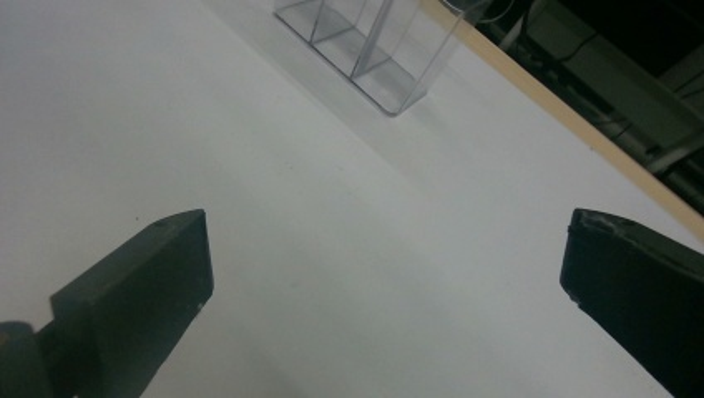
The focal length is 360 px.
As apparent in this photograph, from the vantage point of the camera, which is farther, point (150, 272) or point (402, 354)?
point (402, 354)

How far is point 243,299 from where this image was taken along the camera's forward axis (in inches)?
6.37

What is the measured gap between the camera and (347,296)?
0.181m

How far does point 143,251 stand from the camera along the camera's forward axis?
6.8 cm

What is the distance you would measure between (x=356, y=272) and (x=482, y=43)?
35.4 cm

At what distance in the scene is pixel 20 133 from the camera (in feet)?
0.535

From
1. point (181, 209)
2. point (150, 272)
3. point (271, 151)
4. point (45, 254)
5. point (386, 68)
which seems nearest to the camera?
point (150, 272)

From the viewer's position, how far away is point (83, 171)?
165 mm

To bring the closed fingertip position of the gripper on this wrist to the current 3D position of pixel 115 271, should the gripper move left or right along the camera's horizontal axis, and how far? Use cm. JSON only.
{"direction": "left", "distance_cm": 4.9}

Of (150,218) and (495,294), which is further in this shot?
(495,294)

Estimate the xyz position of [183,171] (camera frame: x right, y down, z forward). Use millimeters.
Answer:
(-85, -14, 182)

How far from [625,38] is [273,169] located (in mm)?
1794

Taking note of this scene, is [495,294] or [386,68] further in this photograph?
[386,68]

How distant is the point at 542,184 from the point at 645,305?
0.240 m

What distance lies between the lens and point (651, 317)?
0.221 ft

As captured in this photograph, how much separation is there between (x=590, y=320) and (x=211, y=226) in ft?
0.779

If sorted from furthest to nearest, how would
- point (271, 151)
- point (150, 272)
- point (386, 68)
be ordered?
1. point (386, 68)
2. point (271, 151)
3. point (150, 272)

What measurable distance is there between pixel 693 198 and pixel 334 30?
218.5 centimetres

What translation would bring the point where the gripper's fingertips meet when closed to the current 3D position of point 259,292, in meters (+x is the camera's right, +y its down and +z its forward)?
(-0.051, 0.037, 0.054)

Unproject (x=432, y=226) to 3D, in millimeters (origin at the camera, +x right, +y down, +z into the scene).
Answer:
(50, 17, 223)

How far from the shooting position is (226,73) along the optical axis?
22.6cm

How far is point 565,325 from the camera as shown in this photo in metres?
0.221

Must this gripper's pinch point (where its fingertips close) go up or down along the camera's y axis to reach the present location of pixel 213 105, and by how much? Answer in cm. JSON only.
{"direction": "up", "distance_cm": 6.1}

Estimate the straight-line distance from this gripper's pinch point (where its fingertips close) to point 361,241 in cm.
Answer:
8.9

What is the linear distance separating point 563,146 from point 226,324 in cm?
31.9

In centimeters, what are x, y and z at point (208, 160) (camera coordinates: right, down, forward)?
(-7.6, -2.0, 19.1)

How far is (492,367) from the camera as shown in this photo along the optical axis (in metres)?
0.189
